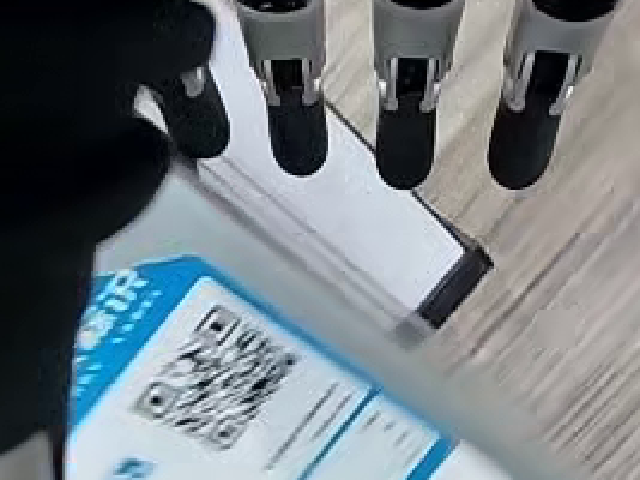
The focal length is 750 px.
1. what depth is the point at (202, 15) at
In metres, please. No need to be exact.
Its depth is about 0.06 metres.
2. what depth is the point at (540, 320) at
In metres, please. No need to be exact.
Its depth is about 0.85 metres.
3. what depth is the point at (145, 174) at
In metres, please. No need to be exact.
Its depth is about 0.06 metres.
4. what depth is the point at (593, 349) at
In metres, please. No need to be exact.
Its depth is about 0.79 metres.
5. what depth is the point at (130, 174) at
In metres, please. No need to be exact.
Its depth is about 0.06 metres.
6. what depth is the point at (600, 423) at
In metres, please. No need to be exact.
Its depth is about 0.74 metres.
